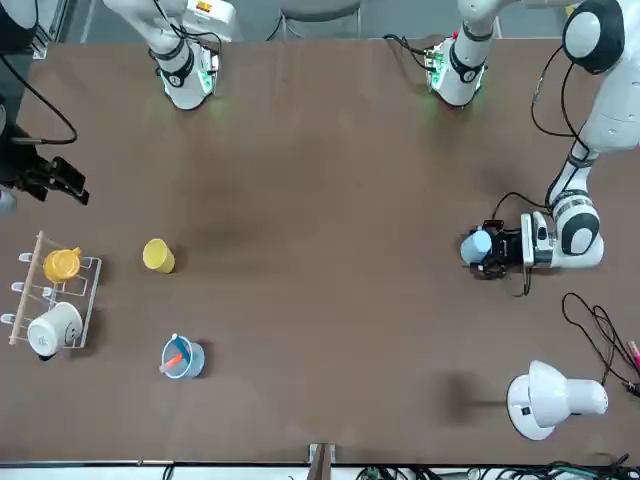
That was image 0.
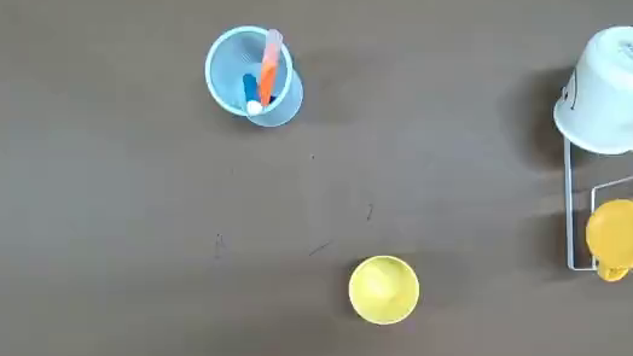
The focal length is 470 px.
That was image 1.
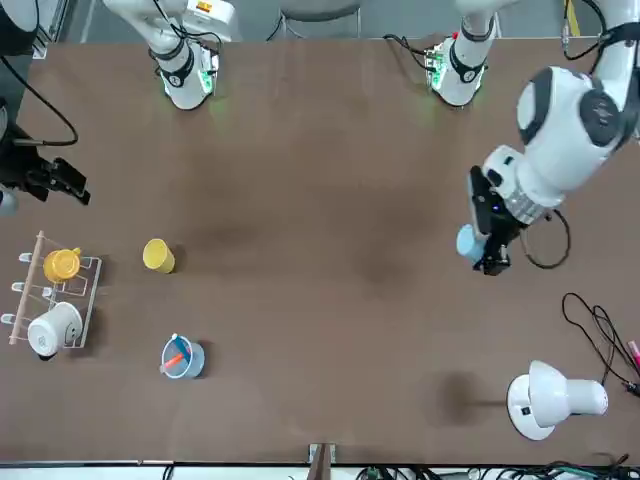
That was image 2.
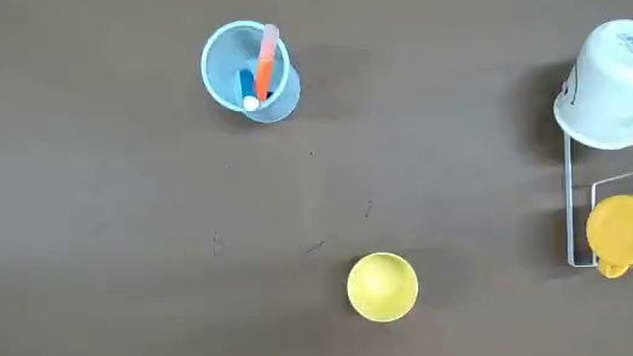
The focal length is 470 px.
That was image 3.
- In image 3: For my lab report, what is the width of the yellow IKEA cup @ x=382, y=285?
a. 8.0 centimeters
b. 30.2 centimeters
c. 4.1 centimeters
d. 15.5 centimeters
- a
